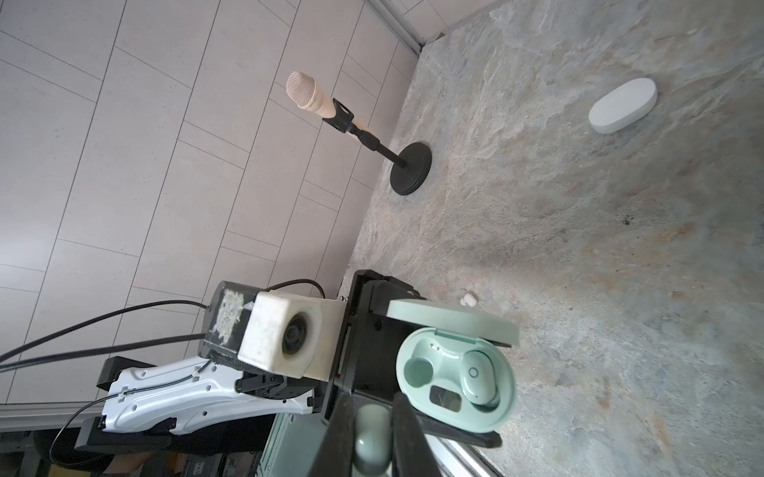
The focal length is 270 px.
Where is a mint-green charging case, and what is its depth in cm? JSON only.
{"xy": [433, 348], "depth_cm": 12.4}
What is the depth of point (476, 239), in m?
0.45
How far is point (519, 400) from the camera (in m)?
0.35
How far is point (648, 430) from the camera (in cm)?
25.7
